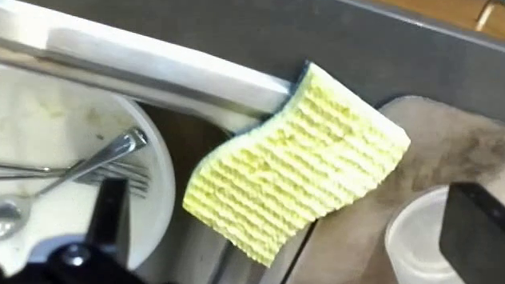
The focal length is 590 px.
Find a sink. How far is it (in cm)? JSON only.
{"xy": [21, 17], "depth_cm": 28.9}
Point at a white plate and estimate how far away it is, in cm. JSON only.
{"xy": [13, 100], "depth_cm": 43.9}
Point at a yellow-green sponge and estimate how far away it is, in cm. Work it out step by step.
Pixel: (300, 164)
Opposite edges: (221, 235), (365, 103)
Span in pixels = sqrt((365 - 221)^2 + (235 - 103)^2) = 195 px
True span: about 11.3 cm
Depth = focal length * true span / span in pixels = 590 * 11.3 / 195 = 34.2 cm
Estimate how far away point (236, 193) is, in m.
0.331
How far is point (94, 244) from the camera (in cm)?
12.2
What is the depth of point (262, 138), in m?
0.310
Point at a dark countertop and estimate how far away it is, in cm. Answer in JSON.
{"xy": [228, 13], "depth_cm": 29.8}
